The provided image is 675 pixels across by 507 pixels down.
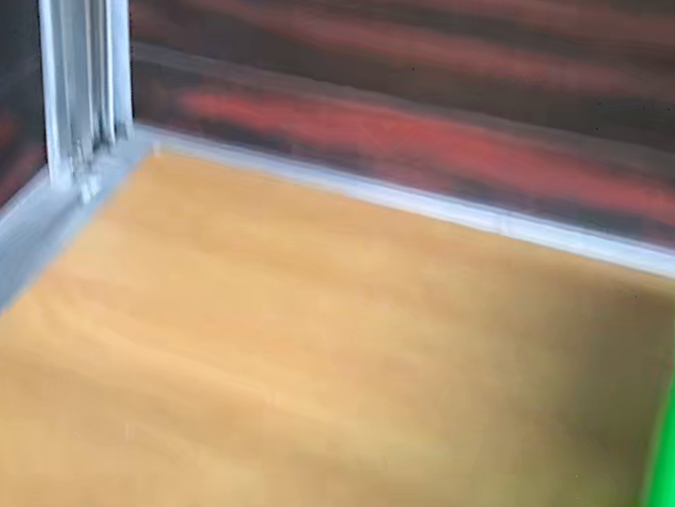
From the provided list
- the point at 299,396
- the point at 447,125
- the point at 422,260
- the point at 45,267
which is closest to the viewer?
the point at 299,396

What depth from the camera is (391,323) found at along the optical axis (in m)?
0.356

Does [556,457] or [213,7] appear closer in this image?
[556,457]

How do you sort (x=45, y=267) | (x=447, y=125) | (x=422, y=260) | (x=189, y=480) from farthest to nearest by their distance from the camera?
(x=447, y=125), (x=422, y=260), (x=45, y=267), (x=189, y=480)

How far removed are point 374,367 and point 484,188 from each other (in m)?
0.183

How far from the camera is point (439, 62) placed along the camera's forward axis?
436 millimetres

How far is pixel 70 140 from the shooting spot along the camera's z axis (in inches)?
17.99

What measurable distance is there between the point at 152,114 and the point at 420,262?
21.8 centimetres

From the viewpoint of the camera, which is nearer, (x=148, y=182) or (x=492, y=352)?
(x=492, y=352)

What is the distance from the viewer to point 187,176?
45.1 cm

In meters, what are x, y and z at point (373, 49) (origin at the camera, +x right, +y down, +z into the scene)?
(0.015, -0.109, 0.439)

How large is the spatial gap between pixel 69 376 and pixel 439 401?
168 millimetres

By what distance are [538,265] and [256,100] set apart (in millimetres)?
199

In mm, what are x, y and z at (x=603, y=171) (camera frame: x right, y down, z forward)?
(145, -39, 454)

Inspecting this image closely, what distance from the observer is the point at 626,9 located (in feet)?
1.344

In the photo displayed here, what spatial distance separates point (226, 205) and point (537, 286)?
0.183 meters

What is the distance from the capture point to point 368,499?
25.9 cm

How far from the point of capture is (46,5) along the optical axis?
0.415 metres

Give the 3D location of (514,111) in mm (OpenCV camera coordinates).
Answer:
(94, -72, 444)

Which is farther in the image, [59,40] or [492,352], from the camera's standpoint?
[59,40]

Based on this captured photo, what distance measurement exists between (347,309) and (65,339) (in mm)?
146

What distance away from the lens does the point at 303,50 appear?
1.461 feet

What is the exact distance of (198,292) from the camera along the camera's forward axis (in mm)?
352
